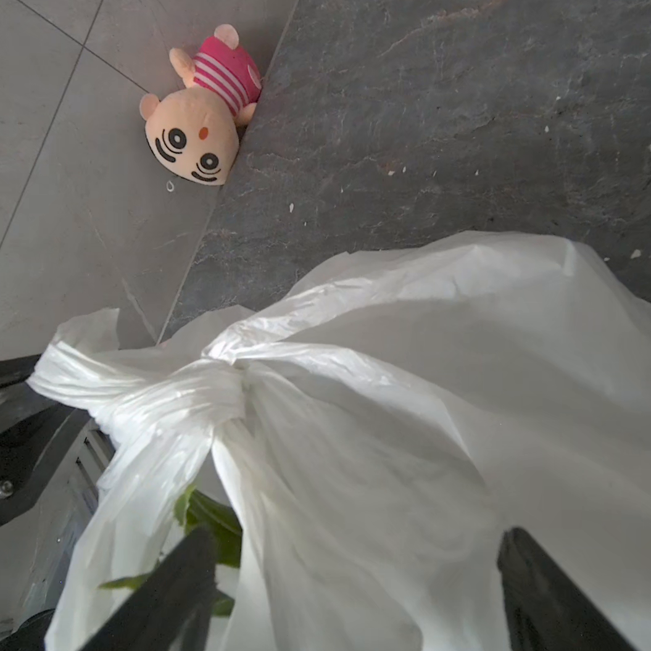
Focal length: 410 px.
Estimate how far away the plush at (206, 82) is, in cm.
49.4
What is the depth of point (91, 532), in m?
0.13
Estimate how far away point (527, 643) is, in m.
0.08
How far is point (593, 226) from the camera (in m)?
0.28
